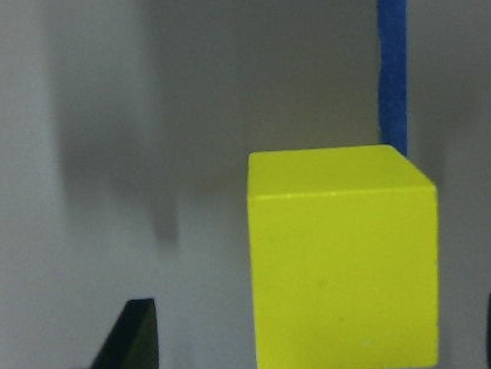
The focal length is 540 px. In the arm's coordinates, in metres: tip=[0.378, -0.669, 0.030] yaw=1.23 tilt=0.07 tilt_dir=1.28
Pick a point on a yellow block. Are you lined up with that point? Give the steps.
Yellow block: pixel (345, 264)
Where the gripper would land: (318, 308)
Gap right in the image ≈ 0.005 m
Gap up in the image ≈ 0.020 m
Image right, in the arm's axes = (cos(yaw), sin(yaw)) = (cos(1.23), sin(1.23)) = (0.334, 0.942)
Image up, in the arm's axes = (-sin(yaw), cos(yaw)) = (-0.942, 0.334)
Move = gap right * image right + gap up * image up = 0.005 * (0.334, 0.942) + 0.020 * (-0.942, 0.334) = (-0.017, 0.011) m
New position = tip + move = (0.378, -0.669) + (-0.017, 0.011) = (0.361, -0.658) m
Length of the move = sqrt((-0.017)^2 + 0.011^2) = 0.02025 m
Lined up (within 0.02 m)? 0.02025 >= 0.02, so no
